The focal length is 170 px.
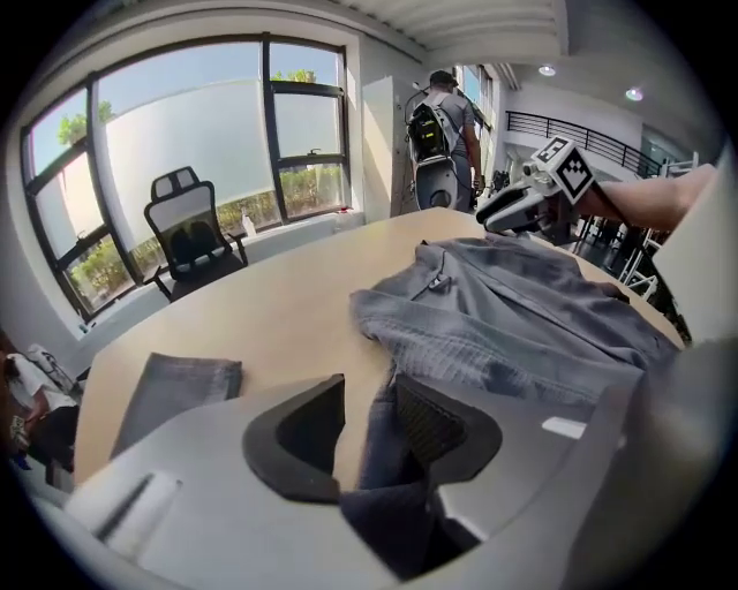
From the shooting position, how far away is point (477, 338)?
0.411 ft

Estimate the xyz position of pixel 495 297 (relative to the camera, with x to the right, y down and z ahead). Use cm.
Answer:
(14.3, 0.7, 16.8)

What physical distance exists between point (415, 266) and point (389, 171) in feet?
5.858

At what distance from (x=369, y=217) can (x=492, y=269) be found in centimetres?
205.8

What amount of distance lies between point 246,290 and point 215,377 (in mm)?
130

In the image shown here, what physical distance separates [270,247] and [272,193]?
0.613 m

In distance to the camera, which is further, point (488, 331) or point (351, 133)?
point (351, 133)

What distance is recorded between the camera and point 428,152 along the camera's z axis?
100.8 cm

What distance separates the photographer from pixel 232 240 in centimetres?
148.2

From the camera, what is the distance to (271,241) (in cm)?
156.2

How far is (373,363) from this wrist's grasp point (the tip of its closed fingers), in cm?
2.0

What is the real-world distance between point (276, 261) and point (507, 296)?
1.099 ft

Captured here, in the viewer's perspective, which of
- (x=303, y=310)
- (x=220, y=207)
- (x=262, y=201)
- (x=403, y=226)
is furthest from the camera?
(x=262, y=201)

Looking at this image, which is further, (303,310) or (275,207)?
(275,207)

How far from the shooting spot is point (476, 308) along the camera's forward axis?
0.520ft

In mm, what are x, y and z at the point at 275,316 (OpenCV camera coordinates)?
(-96, 26, 171)

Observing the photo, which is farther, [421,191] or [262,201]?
[262,201]

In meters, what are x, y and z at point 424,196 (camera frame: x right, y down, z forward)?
(0.440, -0.717, 1.176)

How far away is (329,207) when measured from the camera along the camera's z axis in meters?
2.129

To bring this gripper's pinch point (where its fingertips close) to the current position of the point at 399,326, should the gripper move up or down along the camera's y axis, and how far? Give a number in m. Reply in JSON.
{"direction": "up", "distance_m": 0.024}

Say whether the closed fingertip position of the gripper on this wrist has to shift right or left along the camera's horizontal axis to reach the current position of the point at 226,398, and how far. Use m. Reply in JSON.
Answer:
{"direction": "left", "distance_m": 0.108}

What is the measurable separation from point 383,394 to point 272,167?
208.6cm

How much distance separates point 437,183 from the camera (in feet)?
3.563

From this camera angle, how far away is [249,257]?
1485 millimetres

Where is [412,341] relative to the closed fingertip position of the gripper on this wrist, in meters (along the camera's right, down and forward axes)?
(0.027, -0.015, 0.019)

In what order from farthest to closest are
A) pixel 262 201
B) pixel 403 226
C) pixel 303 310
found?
pixel 262 201, pixel 403 226, pixel 303 310

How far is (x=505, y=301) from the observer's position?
6.57 inches
